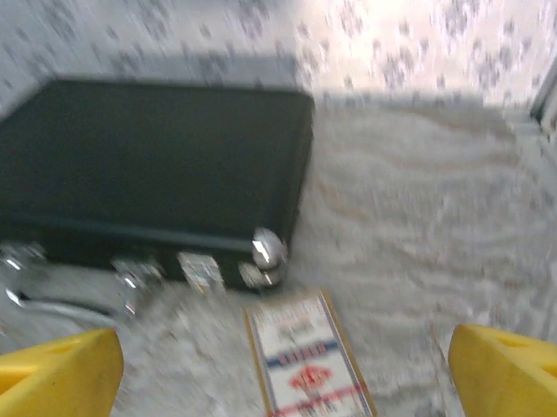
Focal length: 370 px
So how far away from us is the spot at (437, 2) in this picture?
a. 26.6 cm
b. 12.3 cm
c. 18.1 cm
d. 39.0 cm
d
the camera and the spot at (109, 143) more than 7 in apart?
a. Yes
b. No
a
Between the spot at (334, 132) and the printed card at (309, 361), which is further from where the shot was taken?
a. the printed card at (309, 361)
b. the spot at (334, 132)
b
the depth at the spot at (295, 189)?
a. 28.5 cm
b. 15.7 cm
a
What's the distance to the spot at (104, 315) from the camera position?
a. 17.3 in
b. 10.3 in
b
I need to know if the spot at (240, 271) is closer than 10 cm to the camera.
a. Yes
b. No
b
